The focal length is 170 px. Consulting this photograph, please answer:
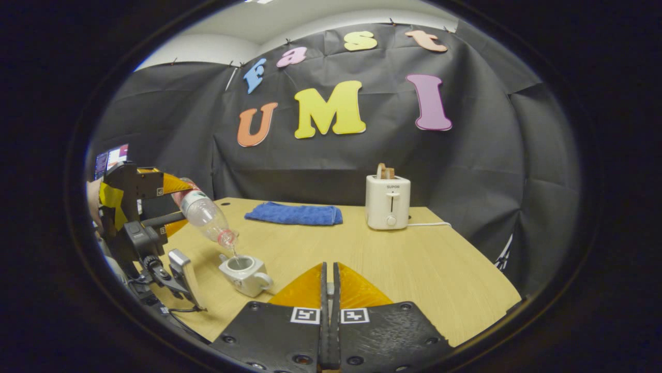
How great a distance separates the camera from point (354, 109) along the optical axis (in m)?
0.631

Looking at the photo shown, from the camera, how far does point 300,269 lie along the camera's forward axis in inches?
10.95

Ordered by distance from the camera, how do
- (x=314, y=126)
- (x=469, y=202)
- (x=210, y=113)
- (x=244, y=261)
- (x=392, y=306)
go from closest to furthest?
(x=392, y=306)
(x=244, y=261)
(x=469, y=202)
(x=314, y=126)
(x=210, y=113)

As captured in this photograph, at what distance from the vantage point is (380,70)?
544 mm

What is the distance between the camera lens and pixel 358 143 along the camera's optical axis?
0.652 metres

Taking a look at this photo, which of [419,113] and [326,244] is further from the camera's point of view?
[419,113]

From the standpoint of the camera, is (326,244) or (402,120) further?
(402,120)

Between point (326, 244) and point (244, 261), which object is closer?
point (244, 261)

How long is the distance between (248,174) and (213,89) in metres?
0.985

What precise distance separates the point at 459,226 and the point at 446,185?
0.210 meters

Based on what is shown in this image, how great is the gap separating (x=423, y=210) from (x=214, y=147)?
1.373 m

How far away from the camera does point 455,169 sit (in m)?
0.508

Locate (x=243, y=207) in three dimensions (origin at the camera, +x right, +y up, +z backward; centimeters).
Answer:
(-42.4, -9.1, -70.2)

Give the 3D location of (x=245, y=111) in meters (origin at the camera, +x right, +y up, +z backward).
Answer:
(-0.592, 0.608, -0.894)

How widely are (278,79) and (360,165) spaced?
837mm

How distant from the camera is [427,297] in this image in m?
0.168

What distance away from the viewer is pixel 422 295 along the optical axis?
175 mm

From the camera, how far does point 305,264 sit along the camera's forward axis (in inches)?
11.58

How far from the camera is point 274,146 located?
32.18 inches

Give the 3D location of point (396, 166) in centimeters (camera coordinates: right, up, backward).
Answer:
(24.9, 10.6, -61.0)

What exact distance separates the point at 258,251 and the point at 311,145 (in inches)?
22.67

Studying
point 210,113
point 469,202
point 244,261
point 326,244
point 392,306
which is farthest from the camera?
point 210,113

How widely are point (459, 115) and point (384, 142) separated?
0.355m
